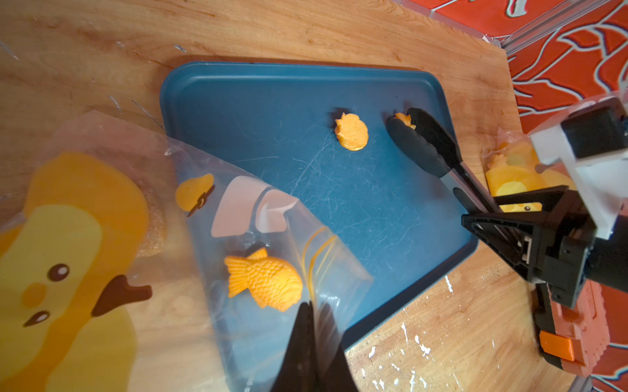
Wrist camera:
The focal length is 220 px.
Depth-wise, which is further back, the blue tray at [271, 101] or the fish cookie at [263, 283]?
The blue tray.
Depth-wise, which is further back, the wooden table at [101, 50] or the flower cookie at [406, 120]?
The flower cookie.
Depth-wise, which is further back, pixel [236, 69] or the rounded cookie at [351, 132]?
The rounded cookie at [351, 132].
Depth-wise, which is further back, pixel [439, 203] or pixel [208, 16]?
Pixel [439, 203].
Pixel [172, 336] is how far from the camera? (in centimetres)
Approx. 16.2 centimeters.
